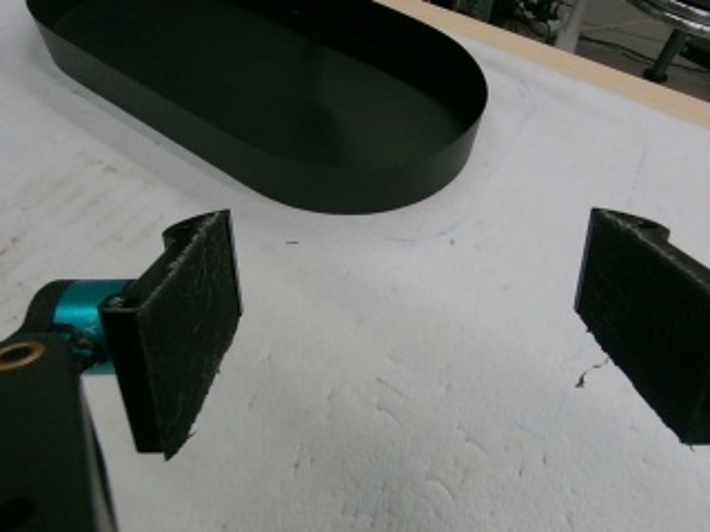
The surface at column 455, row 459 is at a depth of 167 mm.
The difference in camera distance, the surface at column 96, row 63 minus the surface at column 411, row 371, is 69 mm.
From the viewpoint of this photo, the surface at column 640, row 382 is 89 mm away.
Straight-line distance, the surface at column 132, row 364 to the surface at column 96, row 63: 243 mm.
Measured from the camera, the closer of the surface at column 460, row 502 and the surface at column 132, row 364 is the surface at column 132, row 364.
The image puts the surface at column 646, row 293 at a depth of 87 mm.
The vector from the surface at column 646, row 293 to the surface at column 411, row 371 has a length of 111 mm.
